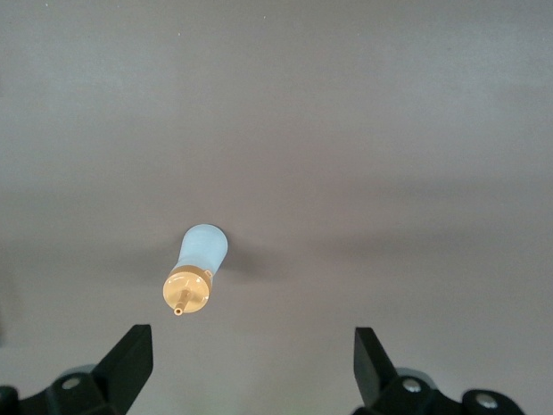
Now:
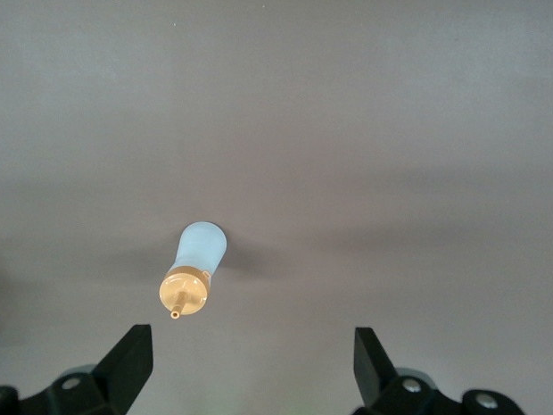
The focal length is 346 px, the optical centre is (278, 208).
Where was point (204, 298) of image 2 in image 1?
[206, 297]
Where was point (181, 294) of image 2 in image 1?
[184, 292]
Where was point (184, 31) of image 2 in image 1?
[188, 40]
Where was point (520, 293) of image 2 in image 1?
[515, 295]
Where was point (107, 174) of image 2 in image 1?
[112, 177]
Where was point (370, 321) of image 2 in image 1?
[370, 322]
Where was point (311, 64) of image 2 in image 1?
[310, 72]
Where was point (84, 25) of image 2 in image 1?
[92, 34]
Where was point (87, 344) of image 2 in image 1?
[90, 345]
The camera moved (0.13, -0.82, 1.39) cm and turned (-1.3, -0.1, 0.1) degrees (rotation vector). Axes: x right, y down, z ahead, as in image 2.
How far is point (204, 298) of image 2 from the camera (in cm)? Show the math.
In image 1: (206, 297)
Lens distortion: small
Without the rotation = (206, 297) rotated by (1.3, 0.1, -0.1) degrees = (207, 289)
Shift in y = 289 − 298 = -9 px, too small to triangulate
Depth ≈ 38.6 cm
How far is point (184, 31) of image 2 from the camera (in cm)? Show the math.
In image 1: (188, 40)
Lens distortion: small
Without the rotation = (188, 40) rotated by (1.3, 0.1, -0.1) degrees = (187, 30)
Shift in x = 187 − 184 = 3 px, too small to triangulate
Depth ≈ 44.9 cm
